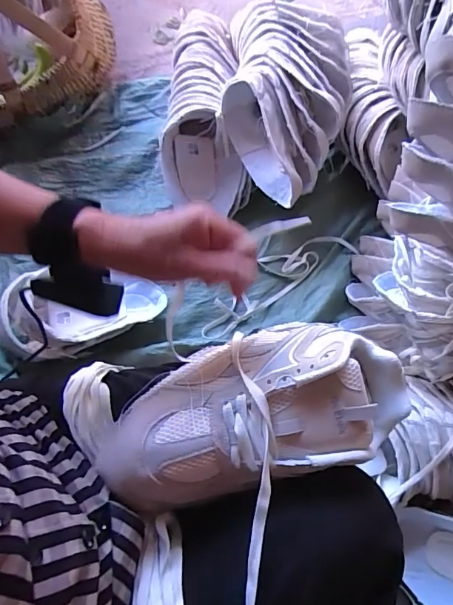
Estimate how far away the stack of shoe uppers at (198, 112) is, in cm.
91.1
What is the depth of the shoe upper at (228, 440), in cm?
36.2
